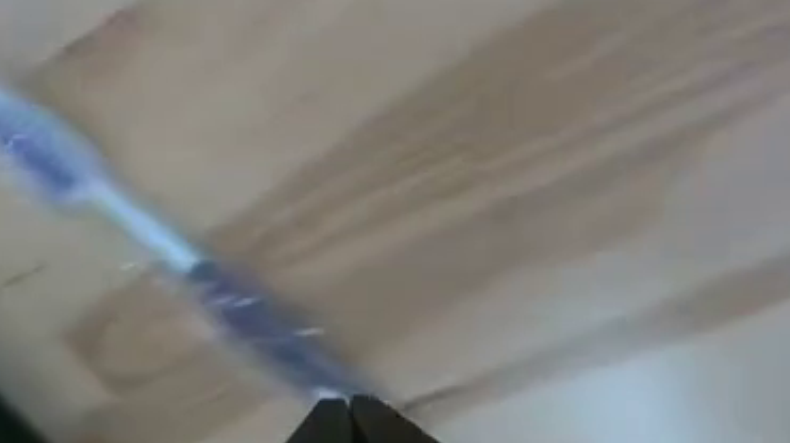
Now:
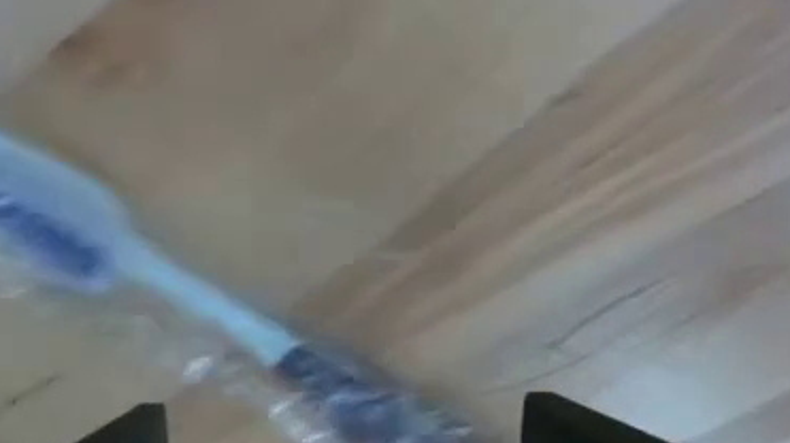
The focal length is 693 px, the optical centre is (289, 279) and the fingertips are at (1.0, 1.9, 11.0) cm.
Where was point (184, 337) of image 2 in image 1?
[127, 245]
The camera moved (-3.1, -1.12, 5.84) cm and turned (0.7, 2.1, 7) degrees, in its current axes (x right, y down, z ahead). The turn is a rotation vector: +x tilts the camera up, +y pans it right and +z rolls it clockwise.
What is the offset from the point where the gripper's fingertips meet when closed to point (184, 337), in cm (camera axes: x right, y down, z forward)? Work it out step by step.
In image 1: (127, 245)
Lens distortion: small
Corrected for the turn = (127, 245) rotated by (-0.7, -2.1, -7) degrees = (98, 275)
Disparity in x = 98 - 184 = -86 px
Pixels from centre = 98 - 289 = -191 px
Depth = (focal length * move right - pixels from centre * move ahead) / disparity = (693 * (-3.1) - (-191) * 5.84) / (-86) = (-2148.3 - (-1115.44)) / (-86) = -1032.86 / (-86) = 12.0 cm
Right of the camera = (x - centre x) * depth / focal length = (184 - 289) * 12.0 / 693 = -1.8 cm
Down from the camera = (y - centre y) * depth / focal length = (337 - 279) * 12.0 / 693 = 1.0 cm
Offset = (right, down, depth) - fingertips = (-1.8, 1.0, 12.0) - (1.0, 1.9, 11.0) = (-2.8, -0.9, 1.0) cm
Between the fingers? maybe
